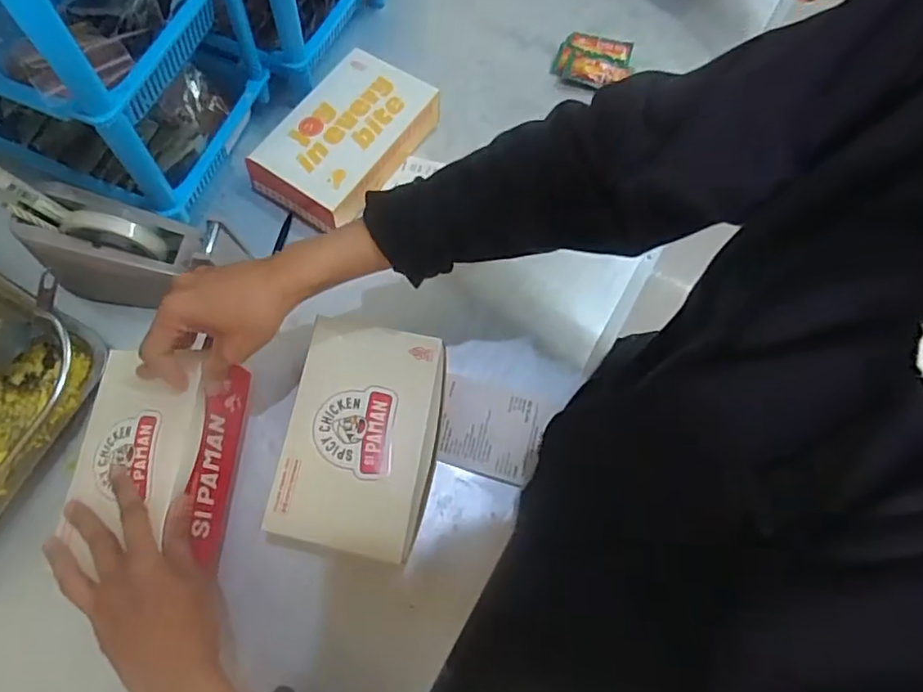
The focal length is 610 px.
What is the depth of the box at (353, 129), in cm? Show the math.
Endpoints: (404, 72), (283, 208)
Physical size ≈ 19.0 cm
Apparent size = sqrt((404 - 283)^2 + (208 - 72)^2) = 182 px
Depth = focal length * physical size / apparent size = 610 * 19.0 / 182 = 63.7 cm
